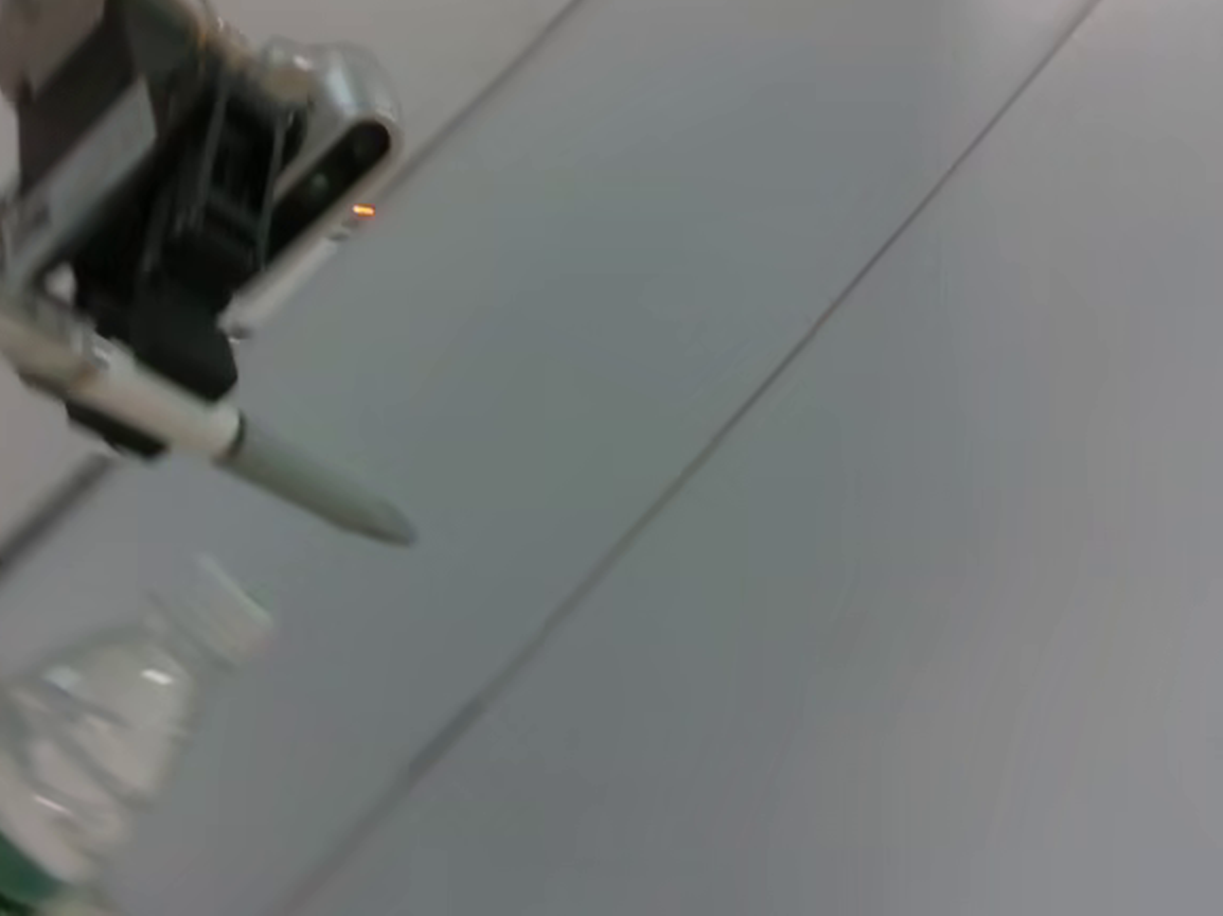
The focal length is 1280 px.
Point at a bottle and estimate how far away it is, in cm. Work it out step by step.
Pixel: (15, 808)
Edge pixels: (3, 691), (128, 832)
Apparent size = √((128 − 3)² + (832 − 691)²) = 188 px
Real size ≈ 5.3 cm
Depth = focal length × real size / apparent size = 1280 × 5.3 / 188 = 36.1 cm
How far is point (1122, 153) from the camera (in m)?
0.66
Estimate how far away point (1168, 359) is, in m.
0.58
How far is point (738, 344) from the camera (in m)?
0.71
